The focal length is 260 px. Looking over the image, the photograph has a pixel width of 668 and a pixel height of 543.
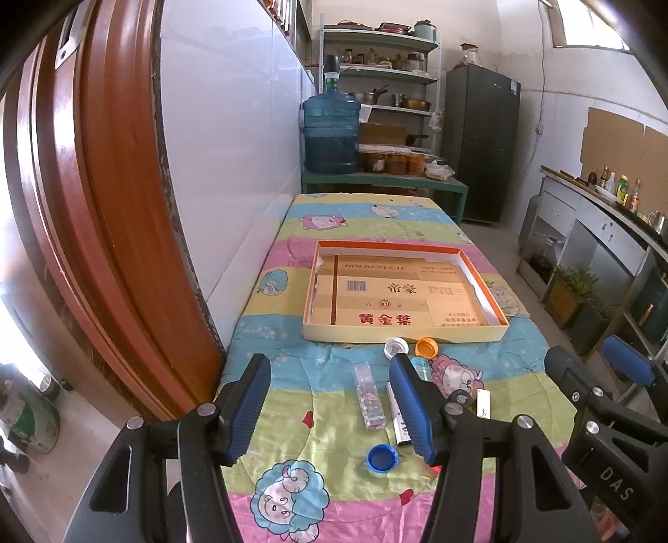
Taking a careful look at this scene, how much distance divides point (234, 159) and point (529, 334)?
0.555 meters

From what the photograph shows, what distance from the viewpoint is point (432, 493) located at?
178 millimetres

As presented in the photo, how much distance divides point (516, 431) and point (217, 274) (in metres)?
0.333

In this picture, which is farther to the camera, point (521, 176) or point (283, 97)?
point (521, 176)

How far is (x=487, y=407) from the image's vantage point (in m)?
0.232

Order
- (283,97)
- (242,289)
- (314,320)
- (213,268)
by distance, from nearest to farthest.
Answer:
(213,268) → (314,320) → (242,289) → (283,97)

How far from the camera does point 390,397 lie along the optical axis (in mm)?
264

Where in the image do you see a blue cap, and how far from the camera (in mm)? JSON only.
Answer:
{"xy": [382, 458], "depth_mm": 210}

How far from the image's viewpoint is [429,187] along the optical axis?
1.080 m

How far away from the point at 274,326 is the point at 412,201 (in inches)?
27.40

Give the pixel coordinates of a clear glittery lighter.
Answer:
[370,395]

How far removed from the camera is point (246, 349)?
1.064 ft

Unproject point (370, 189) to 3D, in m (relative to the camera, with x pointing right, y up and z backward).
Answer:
(0.207, 0.533, -1.251)

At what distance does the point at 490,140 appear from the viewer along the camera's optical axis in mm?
1578

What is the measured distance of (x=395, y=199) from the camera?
832 millimetres

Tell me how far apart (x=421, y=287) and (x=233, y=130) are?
39.9 cm

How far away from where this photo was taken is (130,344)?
0.193m

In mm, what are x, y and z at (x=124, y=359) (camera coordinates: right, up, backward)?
(-212, -69, -195)

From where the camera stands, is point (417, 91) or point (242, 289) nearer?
point (242, 289)
